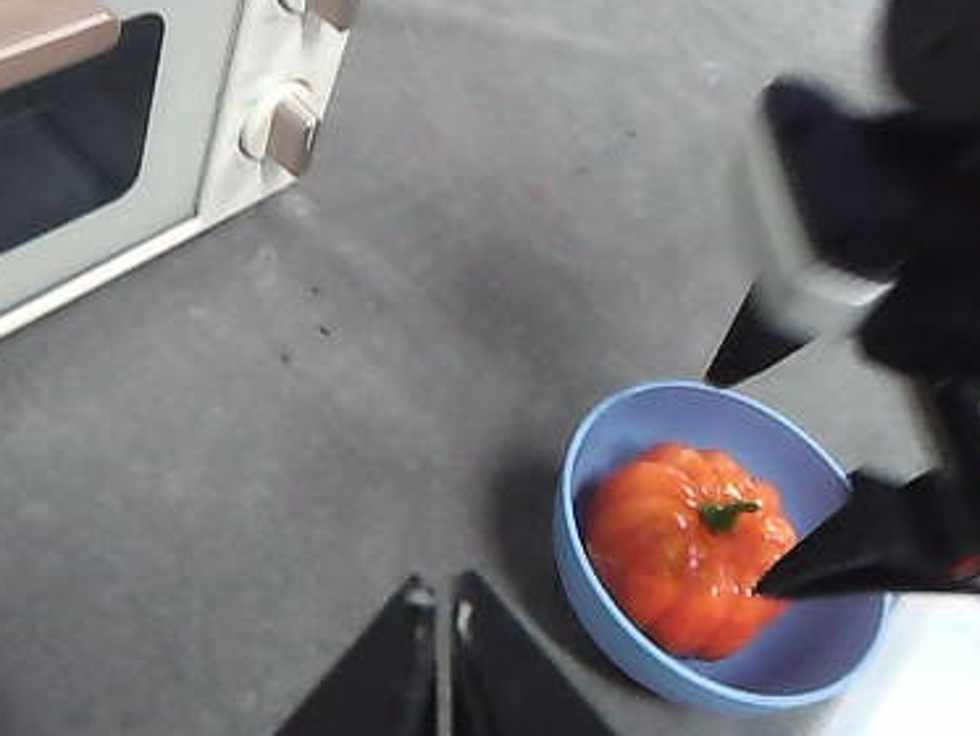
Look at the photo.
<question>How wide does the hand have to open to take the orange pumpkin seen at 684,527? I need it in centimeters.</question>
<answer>around 7.8 cm</answer>
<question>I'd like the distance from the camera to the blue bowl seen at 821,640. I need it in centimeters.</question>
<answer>around 46.5 cm</answer>
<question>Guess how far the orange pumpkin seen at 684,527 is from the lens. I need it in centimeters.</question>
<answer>around 45.3 cm</answer>
